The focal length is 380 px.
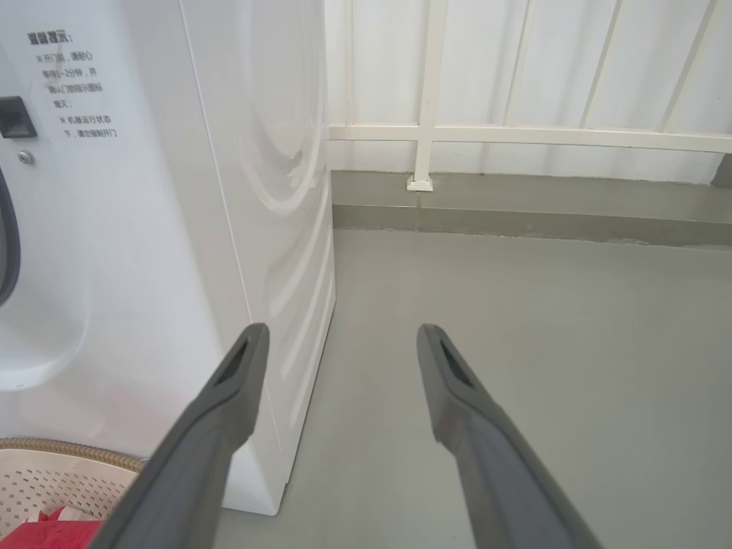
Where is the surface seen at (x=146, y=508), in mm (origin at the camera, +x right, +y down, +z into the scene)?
(-34, 37, 52)

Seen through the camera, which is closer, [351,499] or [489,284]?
[351,499]

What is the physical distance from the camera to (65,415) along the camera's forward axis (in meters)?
0.34

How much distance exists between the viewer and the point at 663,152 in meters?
1.23

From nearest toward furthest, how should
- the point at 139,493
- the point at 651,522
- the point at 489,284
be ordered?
1. the point at 139,493
2. the point at 651,522
3. the point at 489,284

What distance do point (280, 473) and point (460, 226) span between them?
2.790 feet

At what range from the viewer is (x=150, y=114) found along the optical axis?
181mm

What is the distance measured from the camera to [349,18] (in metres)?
1.06

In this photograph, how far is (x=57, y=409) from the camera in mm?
339

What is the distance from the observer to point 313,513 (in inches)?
18.40

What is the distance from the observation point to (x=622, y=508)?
491 millimetres

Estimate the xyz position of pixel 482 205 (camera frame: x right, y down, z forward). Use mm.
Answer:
(323, -191, 1105)

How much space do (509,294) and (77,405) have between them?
0.83 m

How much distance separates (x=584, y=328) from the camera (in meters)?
0.80

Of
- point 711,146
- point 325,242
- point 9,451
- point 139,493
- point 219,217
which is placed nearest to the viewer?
point 139,493

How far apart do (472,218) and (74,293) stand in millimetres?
986

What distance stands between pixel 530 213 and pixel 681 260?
393 millimetres

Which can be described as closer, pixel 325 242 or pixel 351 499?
pixel 351 499

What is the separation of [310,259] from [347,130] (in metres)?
0.72

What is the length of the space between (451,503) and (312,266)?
1.264 feet

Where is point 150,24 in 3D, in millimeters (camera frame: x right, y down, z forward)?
(-102, -119, 175)

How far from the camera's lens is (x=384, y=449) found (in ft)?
1.81

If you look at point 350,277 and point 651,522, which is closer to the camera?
point 651,522
